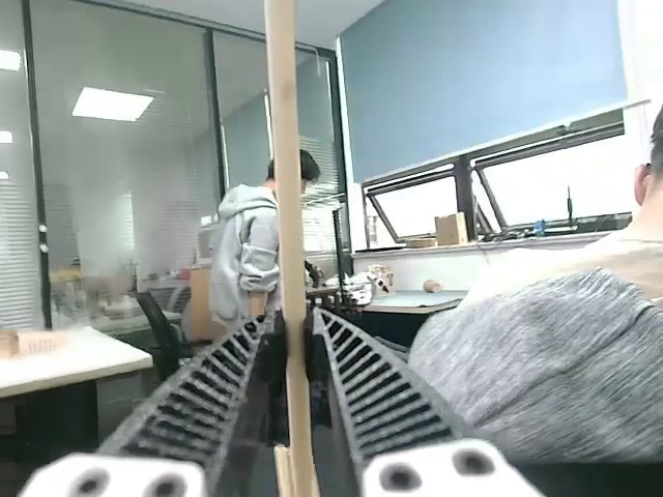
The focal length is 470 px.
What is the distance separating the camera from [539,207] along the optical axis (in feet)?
7.517

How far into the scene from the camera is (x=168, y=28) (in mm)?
2568

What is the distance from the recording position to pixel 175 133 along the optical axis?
253.8 cm

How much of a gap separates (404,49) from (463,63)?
0.447 metres

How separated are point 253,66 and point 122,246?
53.39 inches

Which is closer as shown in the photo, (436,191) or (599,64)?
(599,64)

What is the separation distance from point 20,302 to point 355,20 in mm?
2351

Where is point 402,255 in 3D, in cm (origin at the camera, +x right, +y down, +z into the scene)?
(32.9, 3.8, 280.9)

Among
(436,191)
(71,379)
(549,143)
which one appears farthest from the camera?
(436,191)

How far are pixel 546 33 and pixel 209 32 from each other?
1.826m

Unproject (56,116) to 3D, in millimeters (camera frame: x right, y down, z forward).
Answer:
(-1353, -615, 2175)

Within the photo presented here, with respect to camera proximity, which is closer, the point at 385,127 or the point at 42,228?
the point at 42,228

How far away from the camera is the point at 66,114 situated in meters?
2.203

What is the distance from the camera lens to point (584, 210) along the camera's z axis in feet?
6.947

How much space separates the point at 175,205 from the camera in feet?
8.172

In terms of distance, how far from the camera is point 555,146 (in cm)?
214.0

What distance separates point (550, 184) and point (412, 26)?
1.153 meters

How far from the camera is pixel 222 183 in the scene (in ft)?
8.718

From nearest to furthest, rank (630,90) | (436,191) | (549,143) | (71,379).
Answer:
1. (71,379)
2. (630,90)
3. (549,143)
4. (436,191)

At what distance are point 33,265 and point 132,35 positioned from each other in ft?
4.171

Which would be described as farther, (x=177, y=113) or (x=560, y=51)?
(x=177, y=113)

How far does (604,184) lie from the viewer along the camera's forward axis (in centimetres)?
203.3

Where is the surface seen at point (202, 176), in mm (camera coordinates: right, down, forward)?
(-810, -404, 2607)
